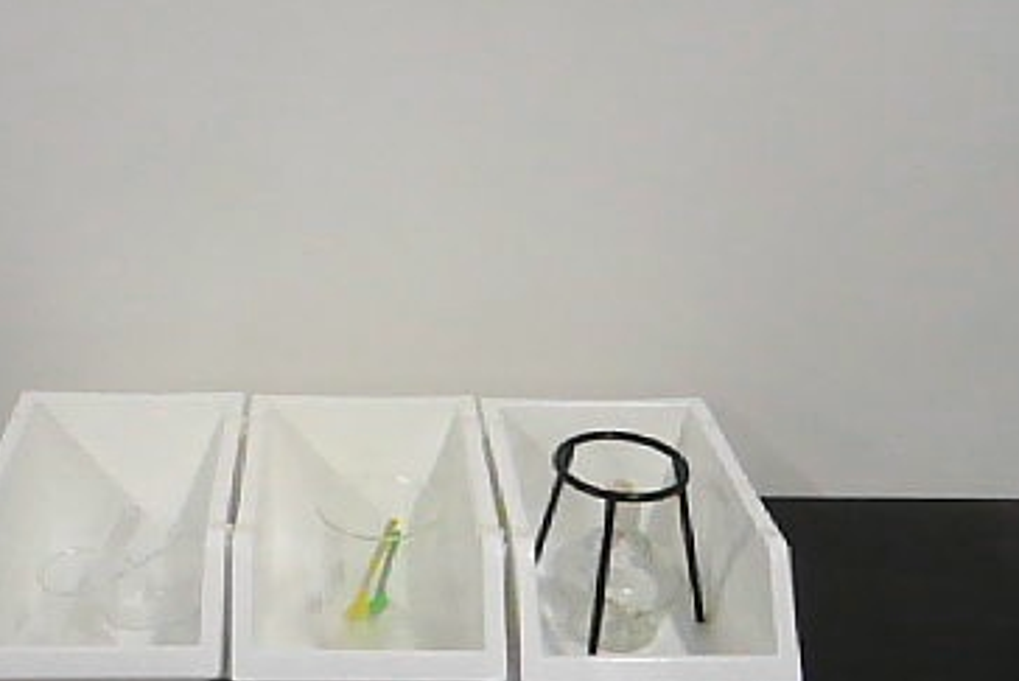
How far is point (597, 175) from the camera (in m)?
0.967
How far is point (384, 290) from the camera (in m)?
1.007
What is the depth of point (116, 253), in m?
0.990
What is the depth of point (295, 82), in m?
0.942
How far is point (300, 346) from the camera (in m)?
1.026
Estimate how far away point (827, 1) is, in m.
0.928
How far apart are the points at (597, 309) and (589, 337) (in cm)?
2.2
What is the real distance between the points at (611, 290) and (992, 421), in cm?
31.9
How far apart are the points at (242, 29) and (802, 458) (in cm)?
53.3
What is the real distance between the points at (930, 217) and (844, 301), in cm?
8.3
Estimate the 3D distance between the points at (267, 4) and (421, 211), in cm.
17.9
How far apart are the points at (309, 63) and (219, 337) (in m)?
0.212
